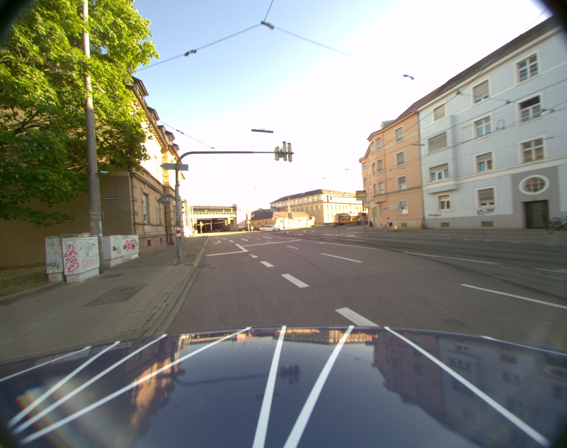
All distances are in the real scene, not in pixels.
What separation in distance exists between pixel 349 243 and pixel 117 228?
1484 centimetres

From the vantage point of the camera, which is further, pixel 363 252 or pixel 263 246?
pixel 263 246

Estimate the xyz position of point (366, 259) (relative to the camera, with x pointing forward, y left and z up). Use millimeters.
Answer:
(8302, -3422, -1406)

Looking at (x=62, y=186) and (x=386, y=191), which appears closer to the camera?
(x=62, y=186)

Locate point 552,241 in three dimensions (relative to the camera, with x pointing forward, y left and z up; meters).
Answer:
(11.17, -15.02, -0.86)

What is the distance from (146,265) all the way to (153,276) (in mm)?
3039

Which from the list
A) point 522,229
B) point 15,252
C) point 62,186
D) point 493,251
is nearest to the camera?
point 62,186

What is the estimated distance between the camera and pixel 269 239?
74.2 ft

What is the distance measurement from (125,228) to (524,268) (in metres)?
17.6

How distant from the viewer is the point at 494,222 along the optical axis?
18600 mm

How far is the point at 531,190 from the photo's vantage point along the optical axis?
652 inches

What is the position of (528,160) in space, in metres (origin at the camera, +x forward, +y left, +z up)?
(17.60, -21.54, 5.84)

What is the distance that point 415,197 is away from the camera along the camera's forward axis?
2580cm

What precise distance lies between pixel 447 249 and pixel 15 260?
21805 millimetres

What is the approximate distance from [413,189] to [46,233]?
33666 mm

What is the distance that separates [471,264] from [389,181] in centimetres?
2579

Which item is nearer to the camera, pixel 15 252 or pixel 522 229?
pixel 15 252

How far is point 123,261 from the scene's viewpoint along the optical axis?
10132mm

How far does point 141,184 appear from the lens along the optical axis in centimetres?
1382

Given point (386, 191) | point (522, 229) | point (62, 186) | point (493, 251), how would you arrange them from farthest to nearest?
point (386, 191), point (522, 229), point (493, 251), point (62, 186)

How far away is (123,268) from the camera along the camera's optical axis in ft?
30.0

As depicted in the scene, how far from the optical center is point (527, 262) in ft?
21.2

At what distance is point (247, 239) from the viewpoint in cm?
2474
